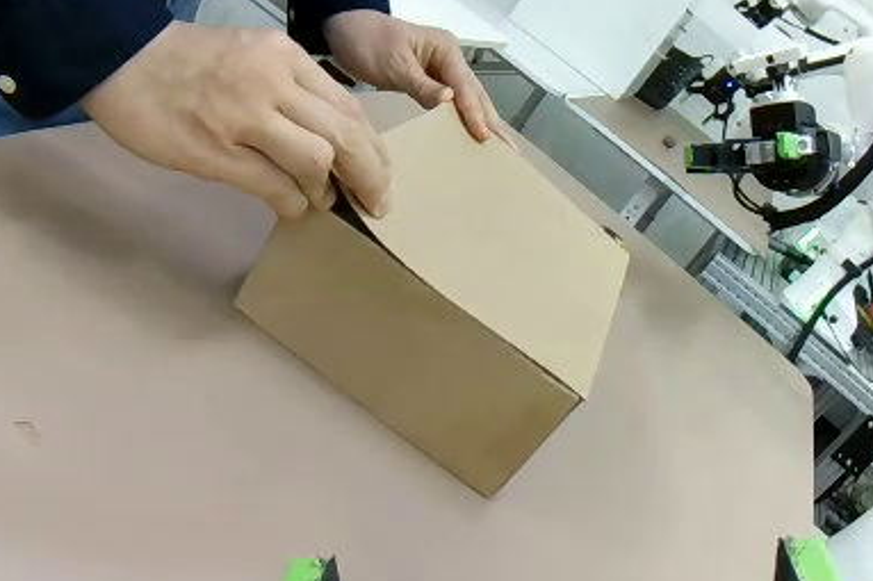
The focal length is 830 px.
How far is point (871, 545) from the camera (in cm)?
81.3
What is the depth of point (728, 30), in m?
3.07
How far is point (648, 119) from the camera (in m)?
2.27
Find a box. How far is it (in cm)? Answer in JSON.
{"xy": [454, 313], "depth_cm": 40.7}
